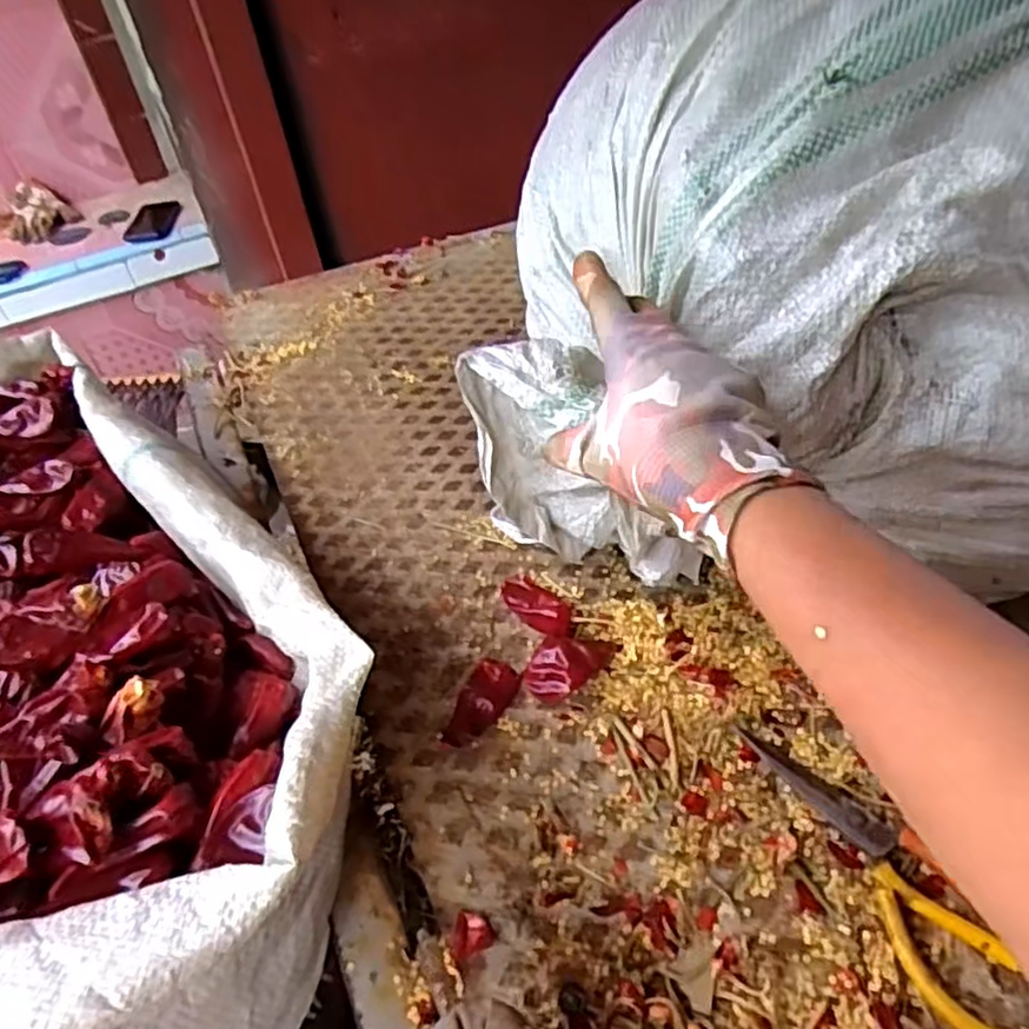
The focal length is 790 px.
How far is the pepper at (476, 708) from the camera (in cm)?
47.8
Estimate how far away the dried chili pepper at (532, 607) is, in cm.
52.6
